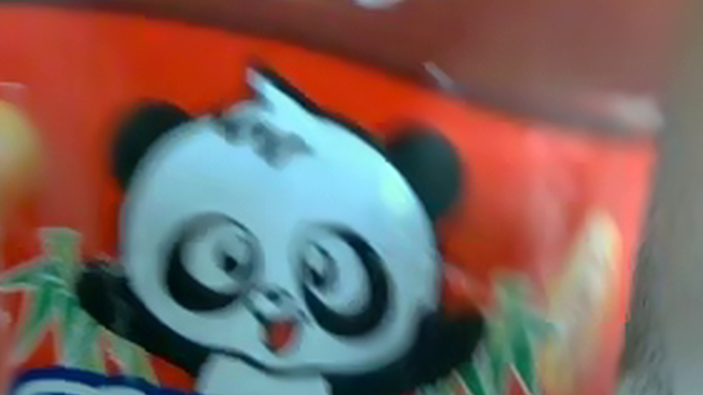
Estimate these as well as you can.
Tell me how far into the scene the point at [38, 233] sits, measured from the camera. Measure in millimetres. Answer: approx. 77 millimetres
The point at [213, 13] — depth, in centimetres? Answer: approx. 7.3 centimetres
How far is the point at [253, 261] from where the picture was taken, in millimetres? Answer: approx. 75 millimetres
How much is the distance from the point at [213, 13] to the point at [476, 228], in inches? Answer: approx. 1.2 inches
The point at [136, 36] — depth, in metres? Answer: approx. 0.074 metres
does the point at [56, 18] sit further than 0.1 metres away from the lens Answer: nope
